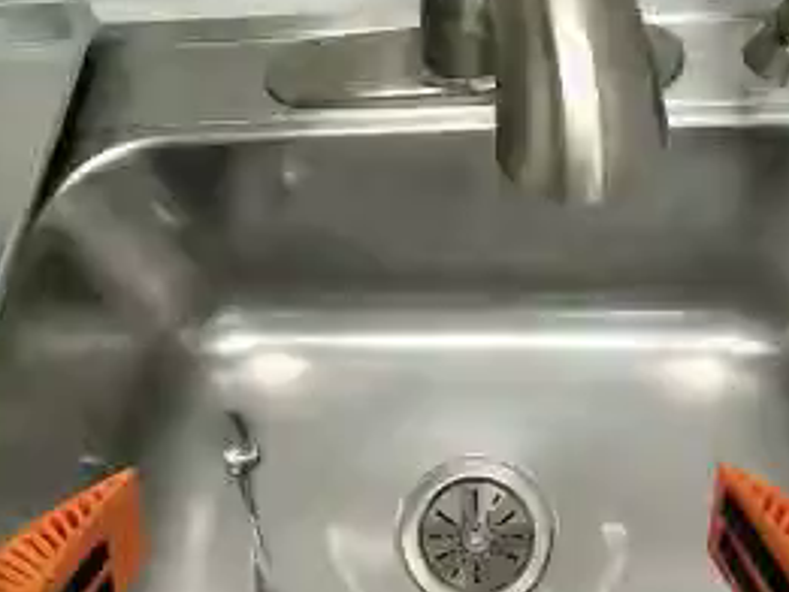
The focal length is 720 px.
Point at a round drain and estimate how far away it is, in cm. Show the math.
Location: (476, 527)
Edge pixels: (403, 536), (551, 536)
Apparent span = 551 - 403 = 148 px
True span: about 11.2 cm
Distance = focal length * true span / apparent span = 720 * 11.2 / 148 = 54.5 cm
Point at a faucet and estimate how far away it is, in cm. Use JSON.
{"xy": [530, 13], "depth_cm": 20.5}
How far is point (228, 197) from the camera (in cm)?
50.2
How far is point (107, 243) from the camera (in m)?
0.493
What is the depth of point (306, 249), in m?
0.549
